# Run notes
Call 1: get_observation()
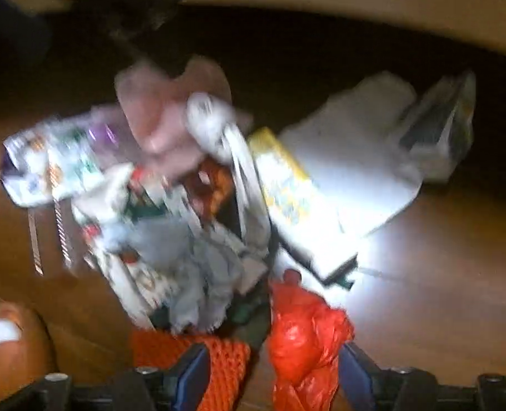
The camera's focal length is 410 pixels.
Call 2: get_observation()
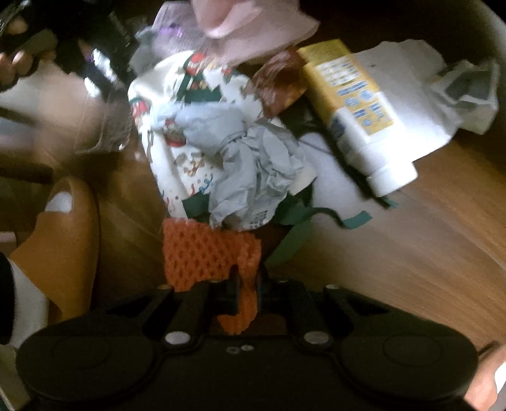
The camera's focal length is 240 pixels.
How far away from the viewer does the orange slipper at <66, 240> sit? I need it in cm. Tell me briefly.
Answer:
About 20.1cm from the camera.
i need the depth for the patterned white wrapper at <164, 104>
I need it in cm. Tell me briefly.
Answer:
Roughly 17.3cm from the viewpoint.
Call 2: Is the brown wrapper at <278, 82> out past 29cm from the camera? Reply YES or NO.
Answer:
NO
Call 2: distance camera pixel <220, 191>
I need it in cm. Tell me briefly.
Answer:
Maybe 14.3cm.
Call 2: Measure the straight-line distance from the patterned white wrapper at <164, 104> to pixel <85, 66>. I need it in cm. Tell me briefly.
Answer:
They're about 11.3cm apart.
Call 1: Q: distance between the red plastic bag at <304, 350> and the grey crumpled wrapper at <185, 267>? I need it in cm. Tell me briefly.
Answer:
Roughly 11.4cm in a straight line.
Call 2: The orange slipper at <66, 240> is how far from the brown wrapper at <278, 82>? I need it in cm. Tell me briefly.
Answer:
I'd say 26.2cm.
